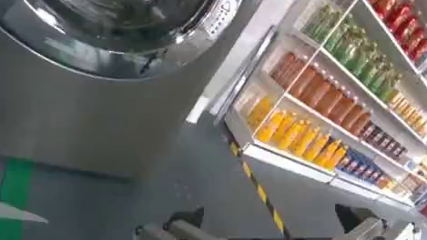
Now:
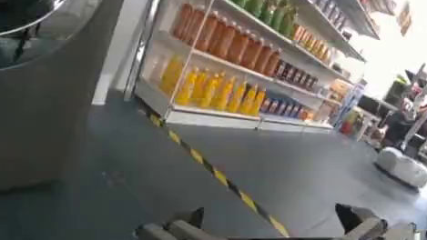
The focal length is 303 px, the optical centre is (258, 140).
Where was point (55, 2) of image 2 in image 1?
[183, 35]
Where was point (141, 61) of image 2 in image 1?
[238, 93]
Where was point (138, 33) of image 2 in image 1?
[243, 68]
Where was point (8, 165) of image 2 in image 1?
[106, 155]
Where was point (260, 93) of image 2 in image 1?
[341, 149]
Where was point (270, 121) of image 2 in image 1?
[345, 180]
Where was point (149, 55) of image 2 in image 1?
[246, 89]
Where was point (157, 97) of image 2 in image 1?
[241, 128]
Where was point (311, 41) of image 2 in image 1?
[409, 110]
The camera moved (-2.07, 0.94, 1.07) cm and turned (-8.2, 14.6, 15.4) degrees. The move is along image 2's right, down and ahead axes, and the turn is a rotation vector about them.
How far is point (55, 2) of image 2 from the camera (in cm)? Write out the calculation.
In image 1: (183, 35)
Lens distortion: small
Without the rotation = (183, 35) rotated by (8.2, -14.6, -15.4) degrees = (48, 8)
Disparity in x = 48 - 55 = -7 px, too small to triangulate
Estimated depth ≈ 57.2 cm
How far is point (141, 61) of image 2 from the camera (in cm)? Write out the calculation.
In image 1: (238, 93)
Lens distortion: small
Without the rotation = (238, 93) rotated by (8.2, -14.6, -15.4) degrees = (137, 62)
Disparity in x = 137 - 141 = -4 px, too small to triangulate
Estimated depth ≈ 161.0 cm
